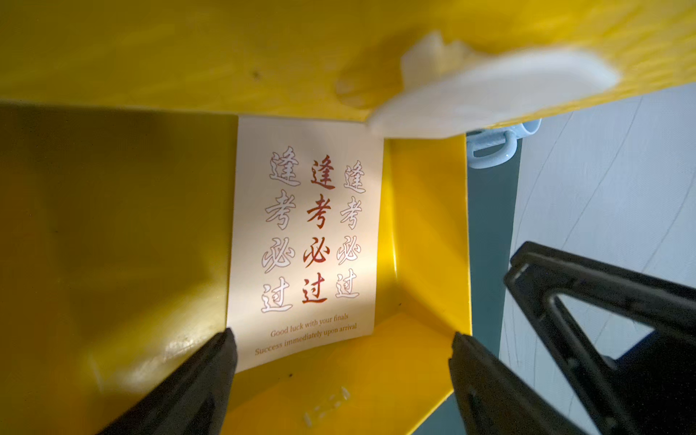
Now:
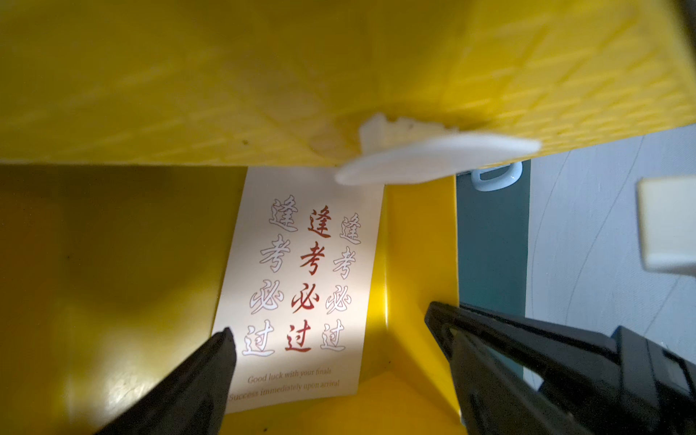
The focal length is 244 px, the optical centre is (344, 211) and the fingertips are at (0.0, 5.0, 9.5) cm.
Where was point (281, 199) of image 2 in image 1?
[279, 151]
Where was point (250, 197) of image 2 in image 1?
[245, 151]
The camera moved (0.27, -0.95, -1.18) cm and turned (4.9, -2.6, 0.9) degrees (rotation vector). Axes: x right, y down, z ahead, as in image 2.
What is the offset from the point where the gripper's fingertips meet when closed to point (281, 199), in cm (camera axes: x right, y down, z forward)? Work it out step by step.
Match in image 1: (279, 151)
Lens distortion: small, but non-square pixels can throw off triangulation
Depth by eye ≈ 13.4 cm
Right of the camera = (x - centre x) × depth / focal length = (281 - 344) × 13.4 / 244 = -3.5 cm
Down from the camera = (y - centre y) × depth / focal length = (199 - 211) × 13.4 / 244 = -0.7 cm
From the fingertips = (right, down, depth) - fingertips = (-3.5, -0.7, 13.4) - (0.0, 5.0, 9.5) = (-3.5, -5.7, 3.9) cm
Is that point where the fingertips would close? no
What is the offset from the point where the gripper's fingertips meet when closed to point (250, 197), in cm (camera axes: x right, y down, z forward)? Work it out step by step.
Match in image 1: (245, 151)
Lens distortion: small, but non-square pixels can throw off triangulation
Depth by eye ≈ 12.7 cm
Right of the camera = (x - centre x) × depth / focal length = (250 - 344) × 12.7 / 244 = -4.9 cm
Down from the camera = (y - centre y) × depth / focal length = (197 - 211) × 12.7 / 244 = -0.7 cm
From the fingertips = (right, down, depth) - fingertips = (-4.9, -0.7, 12.7) - (0.0, 5.0, 9.5) = (-4.9, -5.7, 3.2) cm
Is that point where the fingertips would close? no
